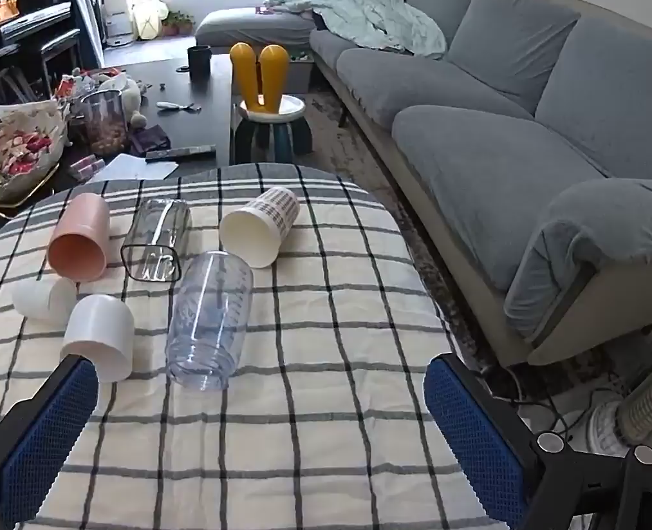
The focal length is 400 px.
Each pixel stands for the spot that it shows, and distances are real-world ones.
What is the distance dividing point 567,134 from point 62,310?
4.627ft

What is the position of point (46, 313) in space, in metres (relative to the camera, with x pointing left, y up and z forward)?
(0.279, -0.054, 0.328)

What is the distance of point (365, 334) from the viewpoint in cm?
39.9

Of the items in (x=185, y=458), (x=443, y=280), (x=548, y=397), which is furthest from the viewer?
(x=443, y=280)

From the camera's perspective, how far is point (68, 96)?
35.59 inches

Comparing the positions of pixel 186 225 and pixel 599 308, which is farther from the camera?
pixel 599 308

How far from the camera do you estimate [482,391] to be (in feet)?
0.302

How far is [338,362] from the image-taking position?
371mm

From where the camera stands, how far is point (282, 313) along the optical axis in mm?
410

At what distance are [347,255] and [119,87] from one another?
2.848 feet

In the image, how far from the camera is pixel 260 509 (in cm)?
26.2

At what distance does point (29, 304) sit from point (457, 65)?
1908 millimetres

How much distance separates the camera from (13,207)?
56.9 cm

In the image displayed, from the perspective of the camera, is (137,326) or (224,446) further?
(137,326)

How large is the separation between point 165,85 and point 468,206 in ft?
3.467

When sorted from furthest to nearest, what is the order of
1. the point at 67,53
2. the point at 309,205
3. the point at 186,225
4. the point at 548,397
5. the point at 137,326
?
1. the point at 67,53
2. the point at 548,397
3. the point at 309,205
4. the point at 186,225
5. the point at 137,326

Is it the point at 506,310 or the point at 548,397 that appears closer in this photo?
the point at 506,310

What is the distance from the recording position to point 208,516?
251 mm

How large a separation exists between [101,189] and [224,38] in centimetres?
209.5

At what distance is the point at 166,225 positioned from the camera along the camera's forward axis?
456 mm

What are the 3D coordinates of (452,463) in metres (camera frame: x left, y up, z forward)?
(-0.115, -0.170, 0.303)

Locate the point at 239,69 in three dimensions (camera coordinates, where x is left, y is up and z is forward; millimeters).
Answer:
(289, 694, 1268)

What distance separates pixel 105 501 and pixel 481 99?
1502 mm
